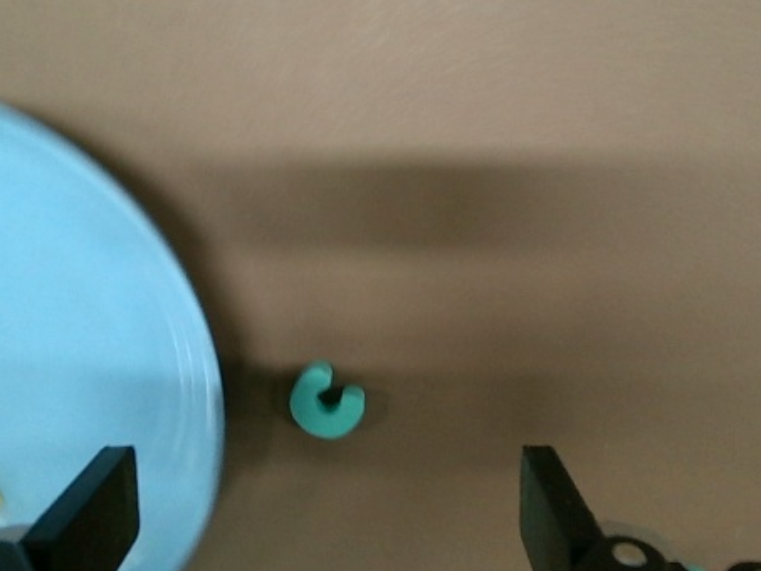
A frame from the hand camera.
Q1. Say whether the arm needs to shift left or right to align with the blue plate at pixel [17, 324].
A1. left

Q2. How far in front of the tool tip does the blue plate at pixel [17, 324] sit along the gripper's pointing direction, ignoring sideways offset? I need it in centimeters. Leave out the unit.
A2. 6.0

